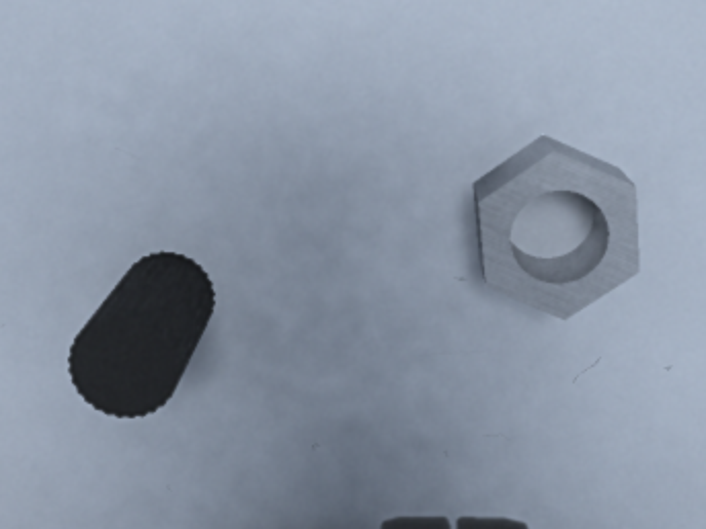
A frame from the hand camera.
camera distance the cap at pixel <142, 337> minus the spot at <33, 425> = -4.2 cm.
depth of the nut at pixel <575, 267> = 17.5 cm.
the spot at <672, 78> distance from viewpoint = 17.2 cm.
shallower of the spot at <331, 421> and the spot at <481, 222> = The spot at <481, 222>.
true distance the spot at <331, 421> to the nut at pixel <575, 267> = 5.6 cm.
